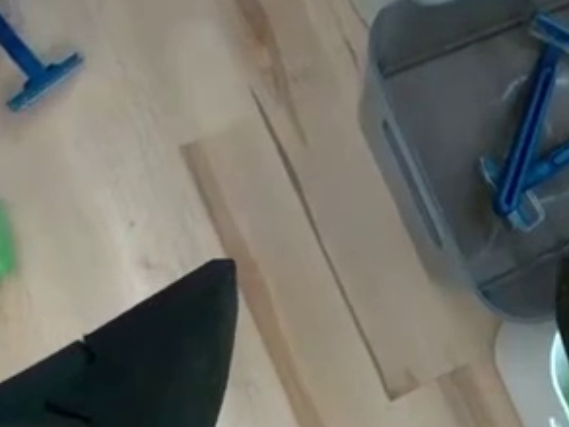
Estimate how far from the lens point <202, 398> is. Answer in cm. Leave out the unit.
9.2
Estimate the distance between the camera and point <45, 214>. Answer in cm. Leave out the unit.
30.7
From this vantage point, how far off is point <49, 154> (cm)? Leave out the unit.
31.0
Tell me the distance between point <202, 398> and point <125, 169>. Answer in cm. Leave out the unit.
23.3
